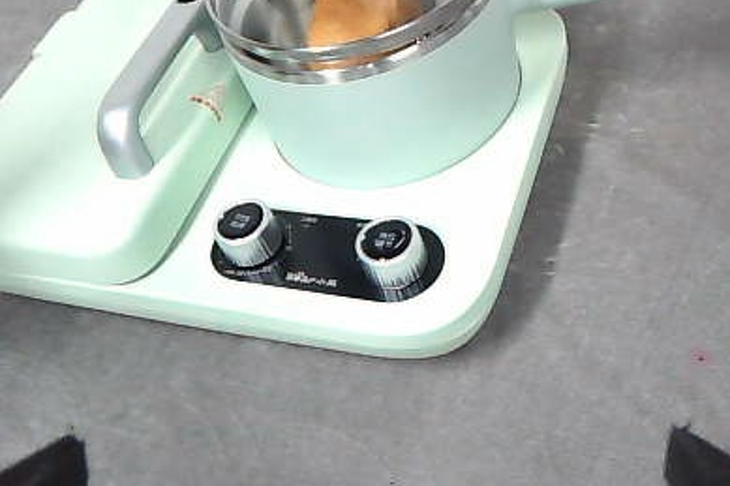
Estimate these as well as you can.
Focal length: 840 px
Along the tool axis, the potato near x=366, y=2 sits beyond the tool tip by 35.0 centimetres.
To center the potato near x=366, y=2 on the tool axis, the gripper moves 0.5 centimetres to the left and 3.7 centimetres up.
